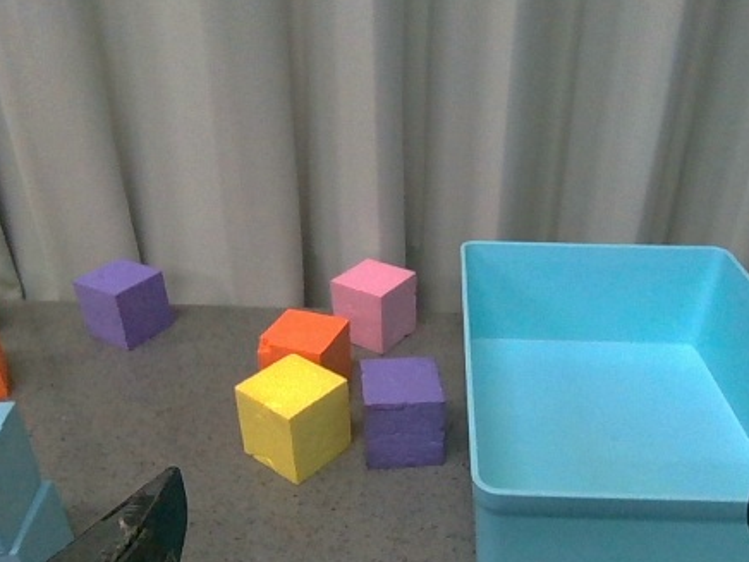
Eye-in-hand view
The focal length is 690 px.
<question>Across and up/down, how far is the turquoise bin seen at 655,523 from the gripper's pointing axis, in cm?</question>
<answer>right: 12.5cm / down: 19.2cm</answer>
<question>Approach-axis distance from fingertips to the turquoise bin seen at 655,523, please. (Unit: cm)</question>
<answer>18.1cm</answer>
